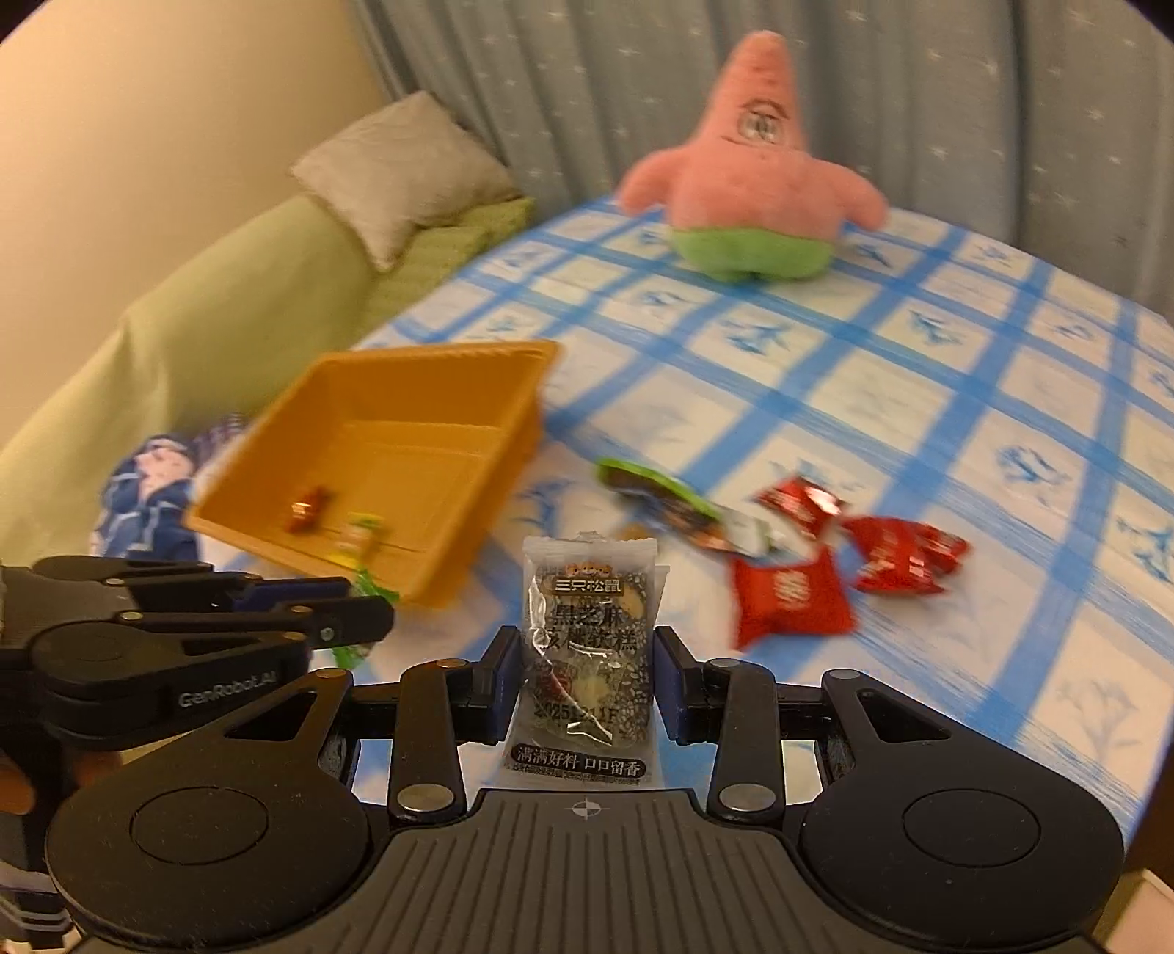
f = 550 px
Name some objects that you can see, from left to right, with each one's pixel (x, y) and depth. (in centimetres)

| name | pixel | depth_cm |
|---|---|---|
| green sofa | [227, 331] | 109.2 |
| red snack packet | [306, 511] | 40.7 |
| beige pillow | [405, 166] | 108.8 |
| orange box | [432, 442] | 44.4 |
| green snack packet | [624, 477] | 32.3 |
| pink starfish plush toy | [745, 196] | 39.5 |
| red snack packet | [808, 505] | 29.9 |
| red snack packet | [811, 597] | 25.3 |
| red snack packet | [897, 563] | 24.0 |
| red candy | [898, 566] | 23.9 |
| red snack packet | [943, 550] | 24.7 |

